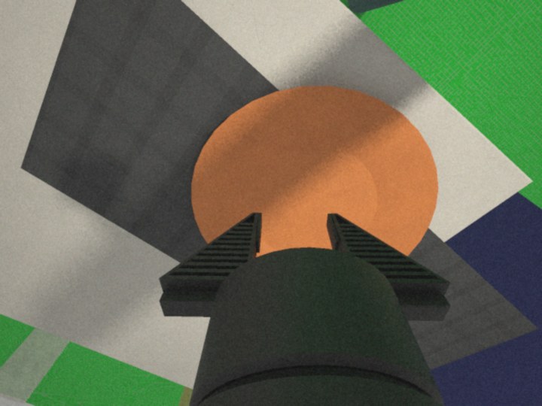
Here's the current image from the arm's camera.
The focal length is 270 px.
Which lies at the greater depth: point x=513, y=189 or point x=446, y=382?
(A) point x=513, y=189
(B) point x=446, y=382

B

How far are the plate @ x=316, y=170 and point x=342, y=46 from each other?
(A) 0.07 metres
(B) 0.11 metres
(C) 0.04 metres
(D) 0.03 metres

B

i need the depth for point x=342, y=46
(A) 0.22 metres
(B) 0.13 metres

A

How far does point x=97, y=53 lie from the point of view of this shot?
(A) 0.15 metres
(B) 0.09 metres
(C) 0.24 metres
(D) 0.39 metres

C

